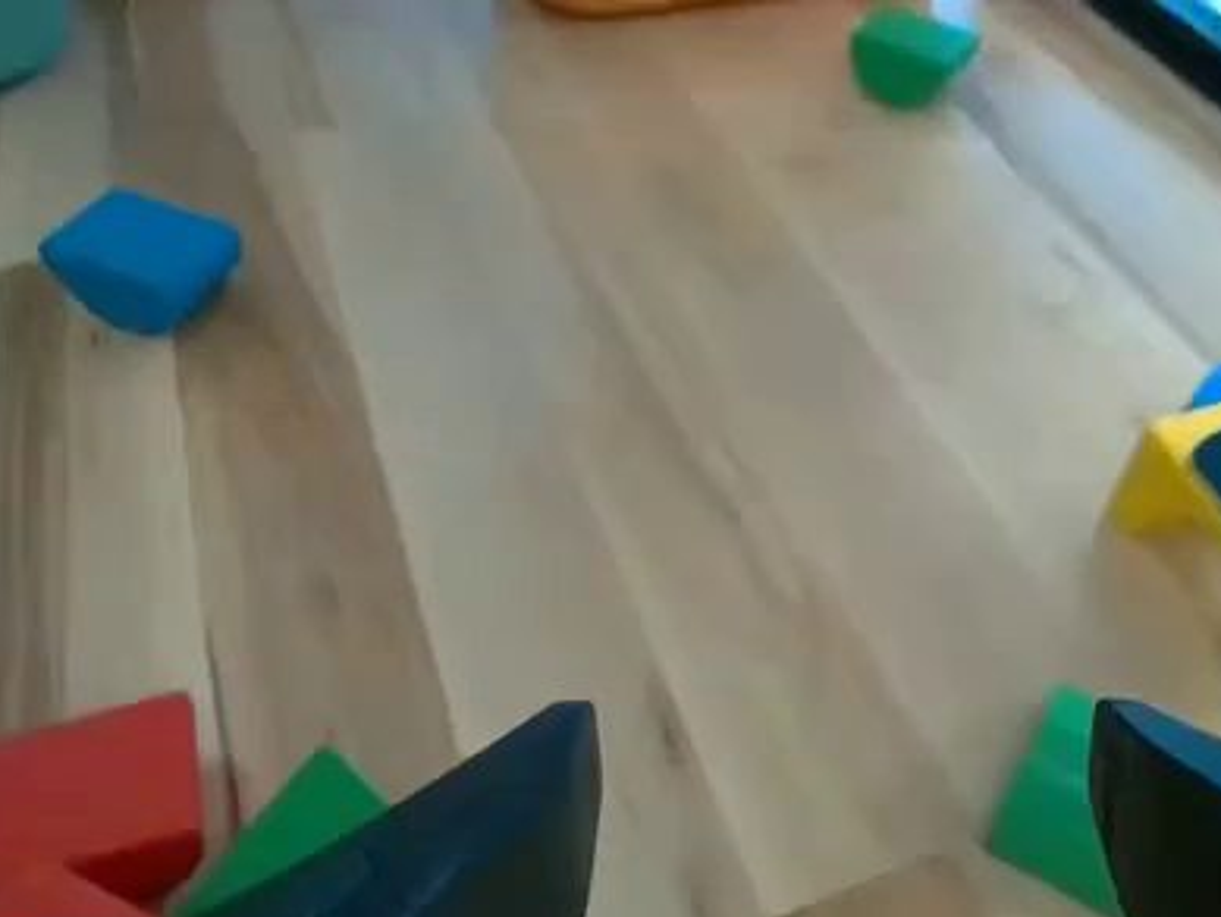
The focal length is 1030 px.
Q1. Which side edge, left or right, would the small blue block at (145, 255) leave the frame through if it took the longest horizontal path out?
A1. right

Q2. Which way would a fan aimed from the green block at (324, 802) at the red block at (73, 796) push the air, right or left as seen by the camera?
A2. left

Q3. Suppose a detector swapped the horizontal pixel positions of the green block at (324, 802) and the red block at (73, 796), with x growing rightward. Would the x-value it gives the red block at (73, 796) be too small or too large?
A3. too large

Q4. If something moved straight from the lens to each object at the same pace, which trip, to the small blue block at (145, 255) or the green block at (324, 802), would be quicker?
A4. the green block

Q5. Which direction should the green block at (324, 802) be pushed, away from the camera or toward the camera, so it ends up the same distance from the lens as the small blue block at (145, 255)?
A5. away from the camera

